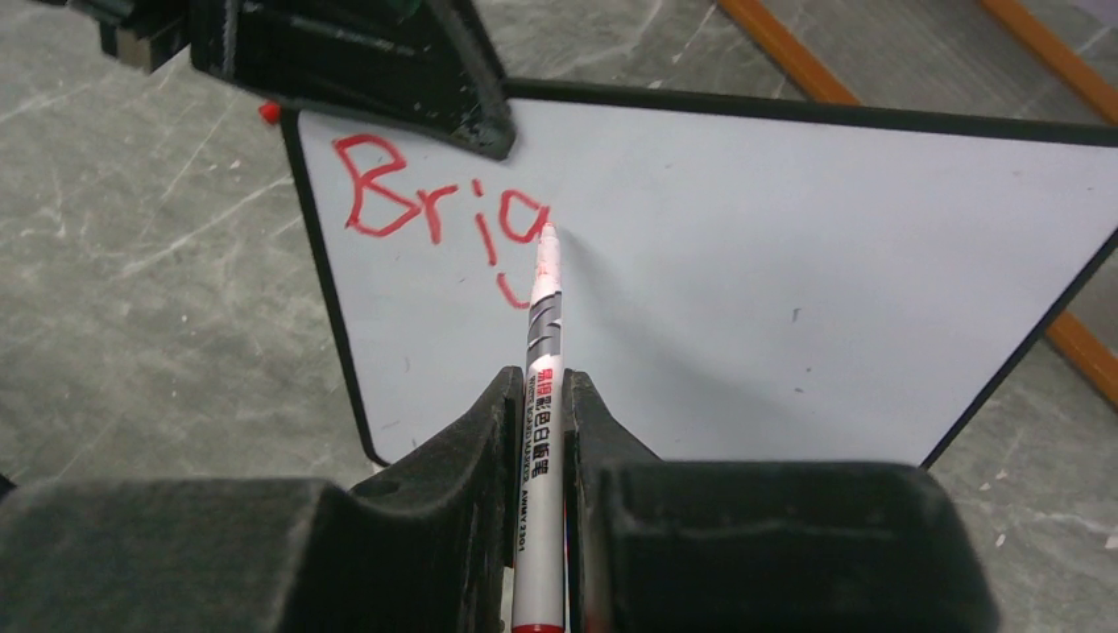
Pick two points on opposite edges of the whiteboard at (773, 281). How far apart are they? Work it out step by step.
Physical size ≈ 29.3 cm
Edges: (324, 279), (1073, 283)
Size in pixels = √((1073 − 324)² + (283 − 279)²) = 749 px
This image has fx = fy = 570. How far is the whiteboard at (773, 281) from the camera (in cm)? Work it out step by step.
Distance = focal length × physical size ÷ size in pixels = 570 × 29.3 ÷ 749 = 22.3 cm
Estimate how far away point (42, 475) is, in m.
0.308
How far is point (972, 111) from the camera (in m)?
0.424
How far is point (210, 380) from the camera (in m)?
0.328
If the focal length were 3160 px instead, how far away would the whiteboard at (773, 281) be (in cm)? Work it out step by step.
Distance = focal length × physical size ÷ size in pixels = 3160 × 29.3 ÷ 749 = 123.6 cm
